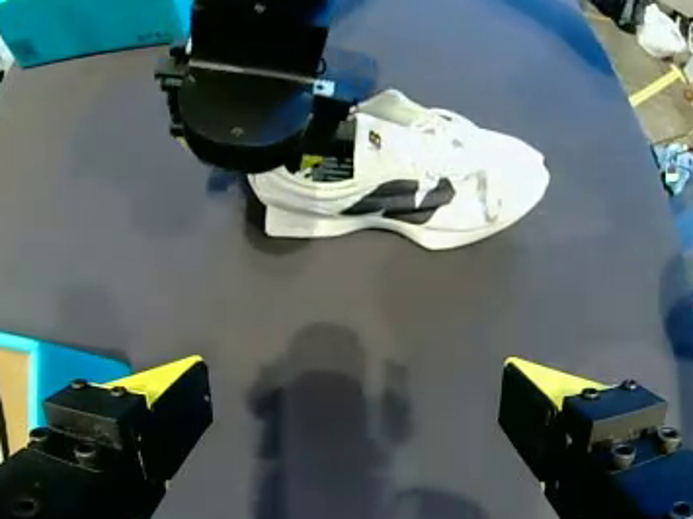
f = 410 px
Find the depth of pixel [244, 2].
15.6 cm
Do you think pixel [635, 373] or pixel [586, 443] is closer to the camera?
pixel [586, 443]
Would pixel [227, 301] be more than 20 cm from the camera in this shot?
yes
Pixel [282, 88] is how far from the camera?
19.3 cm
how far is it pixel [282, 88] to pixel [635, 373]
44.1 cm
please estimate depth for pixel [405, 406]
34.7 cm
